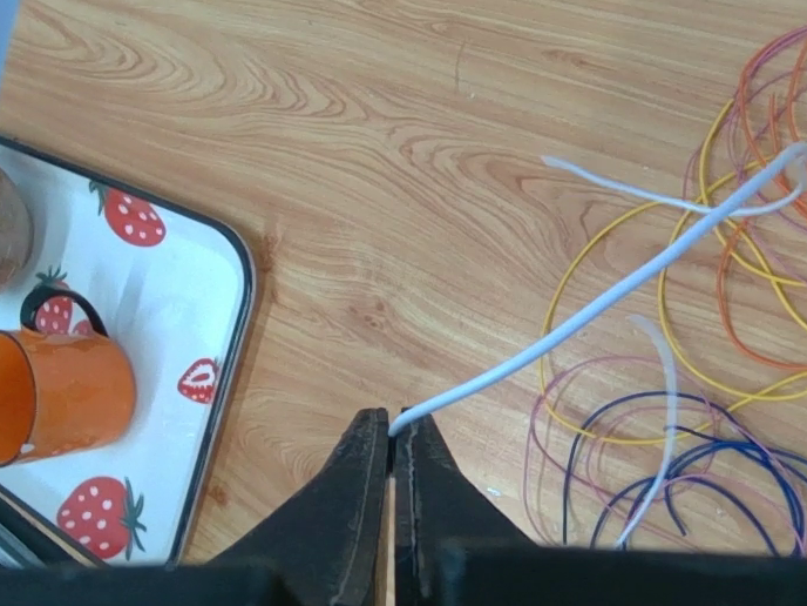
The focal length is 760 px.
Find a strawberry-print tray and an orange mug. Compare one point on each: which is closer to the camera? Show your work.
Strawberry-print tray: at (142, 254), depth ≈ 54.3 cm
Orange mug: at (42, 383), depth ≈ 47.4 cm
Compare the depths: 47.4 < 54.3
Closer: orange mug
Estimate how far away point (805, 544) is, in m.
0.345
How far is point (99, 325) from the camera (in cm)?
53.6
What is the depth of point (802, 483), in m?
0.346
